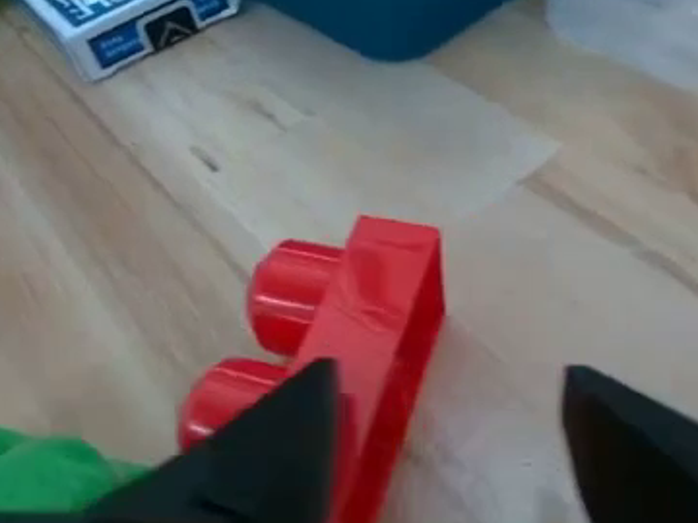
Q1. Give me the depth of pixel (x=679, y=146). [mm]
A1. Looks like 179 millimetres.

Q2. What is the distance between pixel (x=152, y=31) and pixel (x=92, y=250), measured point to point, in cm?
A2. It comes to 9.9 centimetres.

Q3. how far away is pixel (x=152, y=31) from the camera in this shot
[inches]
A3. Maybe 9.6 inches.

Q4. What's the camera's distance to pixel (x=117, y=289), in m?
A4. 0.177 metres, roughly.

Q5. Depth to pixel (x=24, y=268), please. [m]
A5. It's about 0.188 metres away.

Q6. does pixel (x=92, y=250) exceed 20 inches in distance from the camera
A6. No

